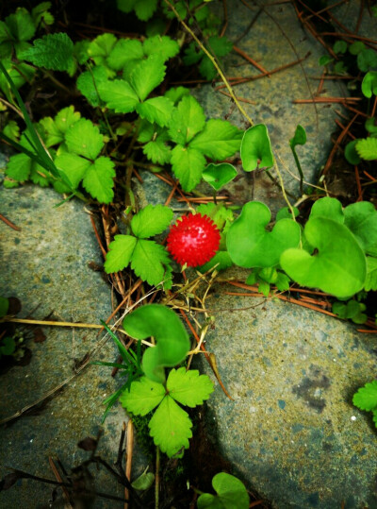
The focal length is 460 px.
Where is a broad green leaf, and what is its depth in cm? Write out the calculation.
Location: (327, 260)
Edge pixels: (286, 249), (364, 279)
Size in the image = sqrt((364 - 286)**2 + (279 - 249)**2) = 84 px
Physical size ~ 1.7 cm
Distance = focal length * physical size / size in the image = 460 * 1.7 / 84 = 9.3 cm
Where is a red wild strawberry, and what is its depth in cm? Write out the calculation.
Location: (193, 240)
Edge pixels: (175, 261), (211, 220)
Size in the image = sqrt((211 - 175)**2 + (261 - 220)**2) = 55 px
Physical size ~ 1.3 cm
Distance = focal length * physical size / size in the image = 460 * 1.3 / 55 = 10.9 cm
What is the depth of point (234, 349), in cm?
12.0
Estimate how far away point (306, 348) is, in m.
0.121
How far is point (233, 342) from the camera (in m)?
0.120
